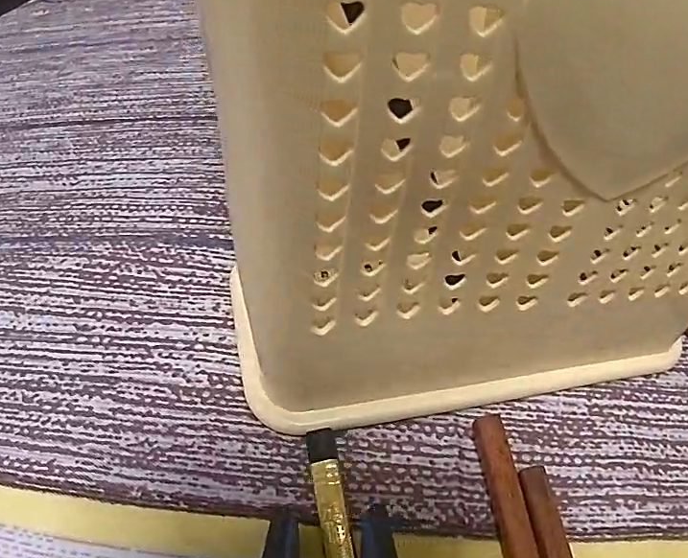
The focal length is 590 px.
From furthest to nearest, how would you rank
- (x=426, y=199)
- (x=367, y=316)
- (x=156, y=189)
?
1. (x=156, y=189)
2. (x=367, y=316)
3. (x=426, y=199)

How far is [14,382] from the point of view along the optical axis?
0.14 m

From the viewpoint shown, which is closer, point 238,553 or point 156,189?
point 238,553

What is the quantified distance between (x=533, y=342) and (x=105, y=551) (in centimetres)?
11.2

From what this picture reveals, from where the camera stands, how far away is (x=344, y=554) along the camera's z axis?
0.11 metres

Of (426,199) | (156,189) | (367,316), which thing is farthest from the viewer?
(156,189)

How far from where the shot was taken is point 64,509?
0.12m

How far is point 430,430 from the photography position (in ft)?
0.47

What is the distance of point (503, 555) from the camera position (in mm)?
119

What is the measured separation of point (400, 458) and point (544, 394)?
4.5 cm

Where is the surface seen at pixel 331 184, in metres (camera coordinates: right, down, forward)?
(-0.002, -0.014, 0.087)

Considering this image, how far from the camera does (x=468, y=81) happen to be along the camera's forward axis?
7.6 cm

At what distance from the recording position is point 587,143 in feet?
0.29

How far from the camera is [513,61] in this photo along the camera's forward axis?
0.07 m

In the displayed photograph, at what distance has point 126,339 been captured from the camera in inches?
6.10

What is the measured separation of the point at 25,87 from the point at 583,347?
0.896 ft

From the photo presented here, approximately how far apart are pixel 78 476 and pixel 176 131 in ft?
0.47

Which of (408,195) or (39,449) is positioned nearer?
(408,195)

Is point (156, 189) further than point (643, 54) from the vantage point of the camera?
Yes

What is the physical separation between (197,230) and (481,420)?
10.5 centimetres

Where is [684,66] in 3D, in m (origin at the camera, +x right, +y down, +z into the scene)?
(0.052, -0.035, 0.076)

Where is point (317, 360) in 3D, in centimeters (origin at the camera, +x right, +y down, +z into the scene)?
(-0.6, 1.7, 12.4)

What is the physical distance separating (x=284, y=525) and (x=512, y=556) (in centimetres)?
5.3
